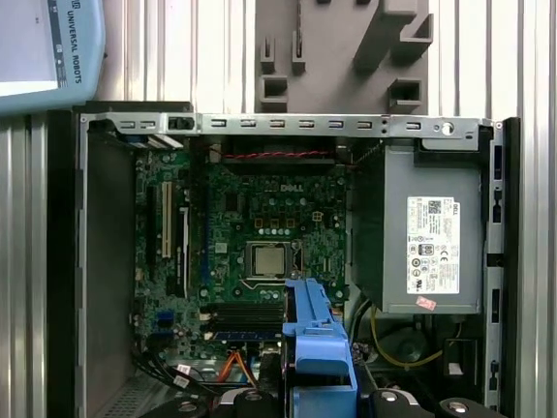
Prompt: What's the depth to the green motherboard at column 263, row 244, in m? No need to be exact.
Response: Maybe 0.44 meters.

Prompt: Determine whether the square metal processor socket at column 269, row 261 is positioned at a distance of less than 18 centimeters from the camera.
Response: no

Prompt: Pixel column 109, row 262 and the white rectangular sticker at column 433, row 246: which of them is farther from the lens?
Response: Pixel column 109, row 262, I'd say.

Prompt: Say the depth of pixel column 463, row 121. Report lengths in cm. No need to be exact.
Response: Roughly 29 centimeters.

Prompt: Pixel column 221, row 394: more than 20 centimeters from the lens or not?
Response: yes

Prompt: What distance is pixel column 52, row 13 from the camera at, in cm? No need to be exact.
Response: It's about 43 centimeters away.

